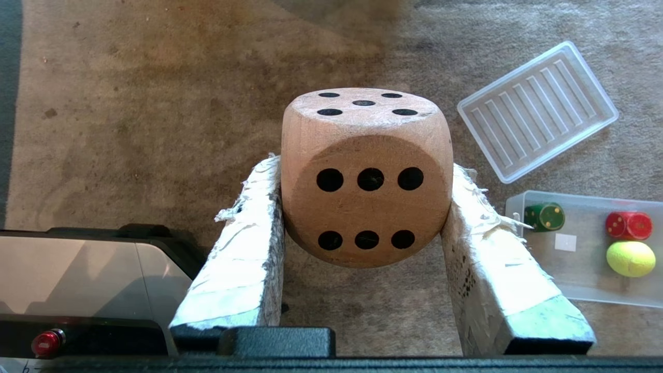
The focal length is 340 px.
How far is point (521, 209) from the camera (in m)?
0.590
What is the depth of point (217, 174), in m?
0.662
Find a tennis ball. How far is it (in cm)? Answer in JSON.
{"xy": [630, 259], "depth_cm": 60.0}
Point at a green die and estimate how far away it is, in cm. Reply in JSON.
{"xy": [543, 216], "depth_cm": 60.0}
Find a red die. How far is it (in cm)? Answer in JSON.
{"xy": [628, 226], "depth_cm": 60.9}
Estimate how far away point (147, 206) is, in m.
0.659
